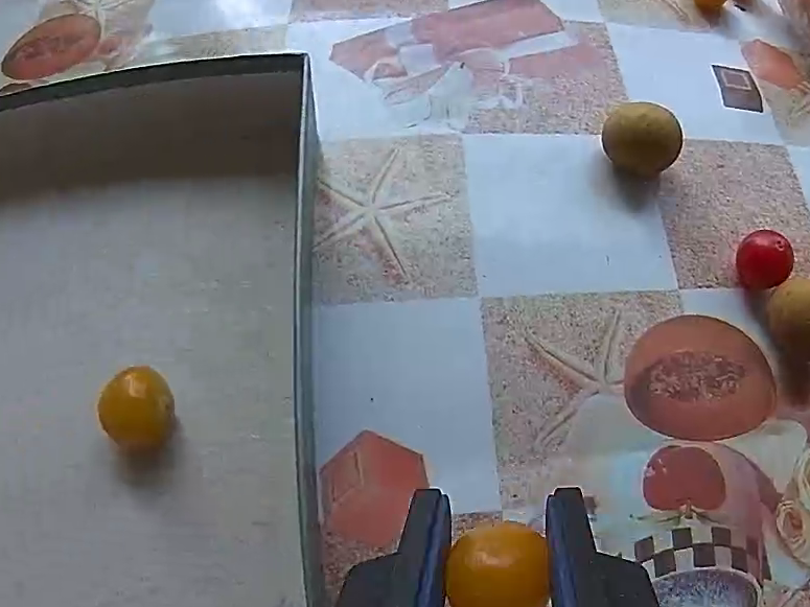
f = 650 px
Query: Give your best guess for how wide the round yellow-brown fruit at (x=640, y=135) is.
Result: 1.1 inches
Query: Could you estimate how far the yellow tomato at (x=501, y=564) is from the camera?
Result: 4.2 inches
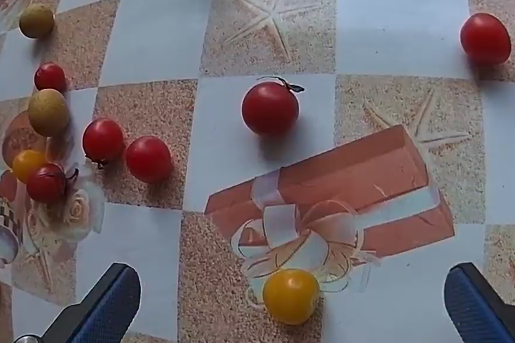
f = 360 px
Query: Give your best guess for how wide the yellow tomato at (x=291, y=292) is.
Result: 0.9 inches
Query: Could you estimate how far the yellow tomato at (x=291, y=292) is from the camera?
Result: 5.1 inches
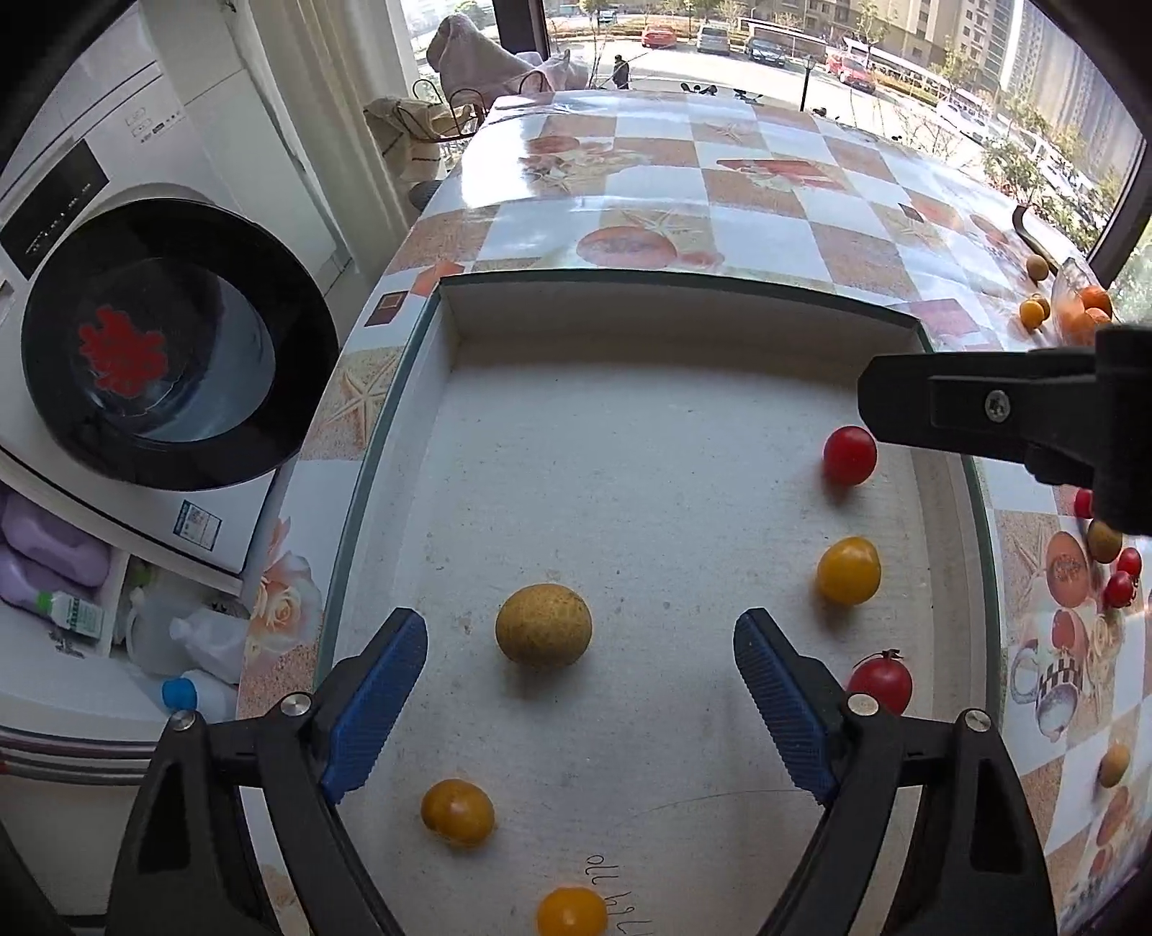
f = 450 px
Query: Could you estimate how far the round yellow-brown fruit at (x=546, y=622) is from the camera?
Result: 4.5 inches
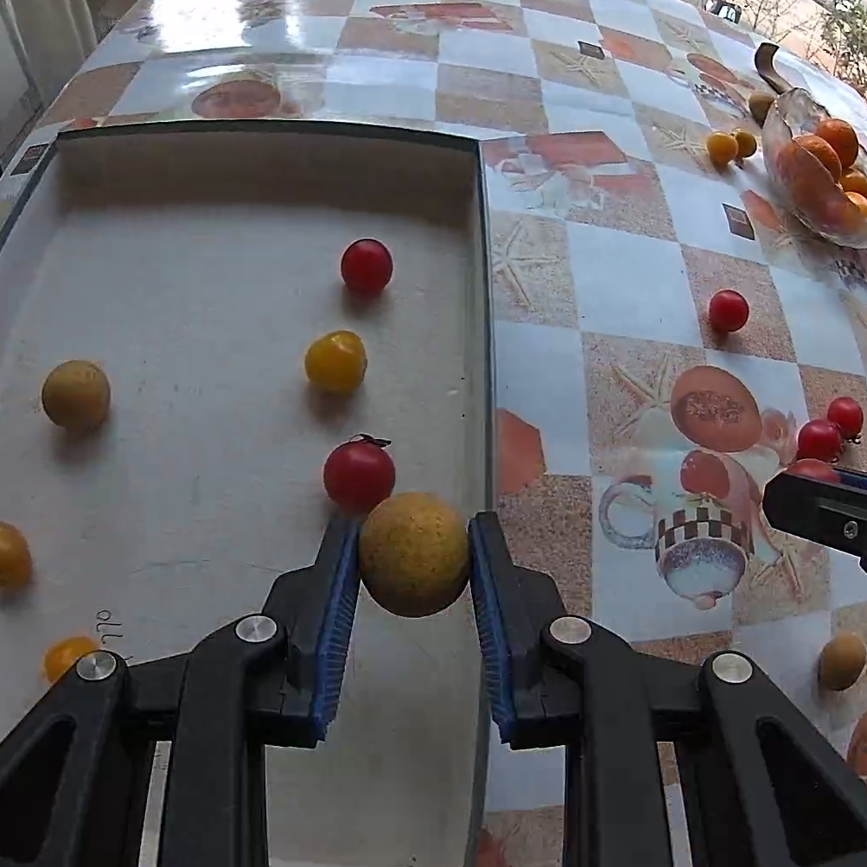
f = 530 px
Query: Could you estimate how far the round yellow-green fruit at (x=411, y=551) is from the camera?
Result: 4.1 inches
